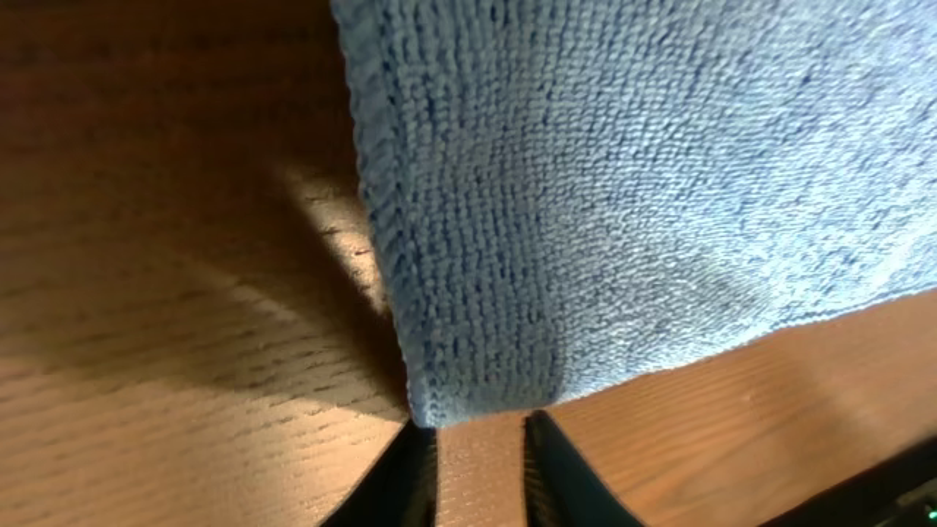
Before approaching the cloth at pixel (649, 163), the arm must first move 2.8 cm to the right and 5.4 cm up.
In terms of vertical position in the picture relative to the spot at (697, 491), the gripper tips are further up.
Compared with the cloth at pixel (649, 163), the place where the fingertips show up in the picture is lower.
